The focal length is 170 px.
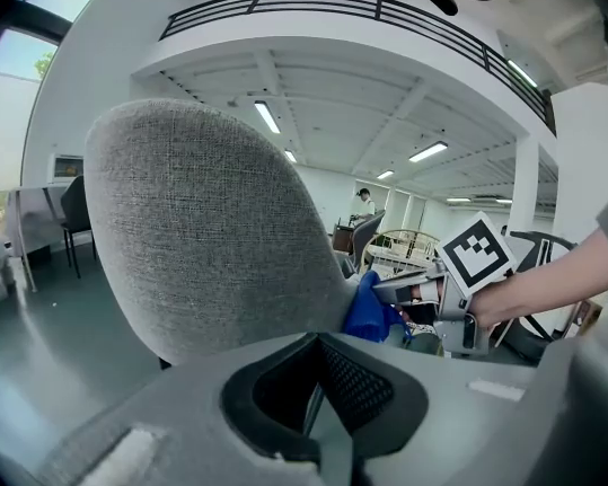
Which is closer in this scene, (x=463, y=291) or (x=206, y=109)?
(x=206, y=109)

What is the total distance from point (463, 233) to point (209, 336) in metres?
0.262

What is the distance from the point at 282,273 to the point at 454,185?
20.825ft

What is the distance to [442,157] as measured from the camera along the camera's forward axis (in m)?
2.908

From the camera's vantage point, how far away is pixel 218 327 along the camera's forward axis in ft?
0.416

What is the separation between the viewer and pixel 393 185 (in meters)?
4.917

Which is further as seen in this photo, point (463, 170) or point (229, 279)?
point (463, 170)

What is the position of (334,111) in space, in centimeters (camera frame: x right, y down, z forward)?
(50.7, -234.5, 260.3)

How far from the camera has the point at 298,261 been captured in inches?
5.00

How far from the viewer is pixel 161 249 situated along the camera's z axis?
0.314ft

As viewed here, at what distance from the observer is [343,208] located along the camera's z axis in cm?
511.1

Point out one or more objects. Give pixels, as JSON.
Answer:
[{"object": "blue cloth", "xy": [370, 315]}]

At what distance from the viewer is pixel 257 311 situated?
131mm

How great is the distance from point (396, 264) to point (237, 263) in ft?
4.910

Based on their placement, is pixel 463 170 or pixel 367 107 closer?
pixel 367 107

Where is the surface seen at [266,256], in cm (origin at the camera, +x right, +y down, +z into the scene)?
(-2.5, 0.9, 11.5)

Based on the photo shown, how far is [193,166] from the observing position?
81 mm

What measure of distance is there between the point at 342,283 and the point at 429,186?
6.376m
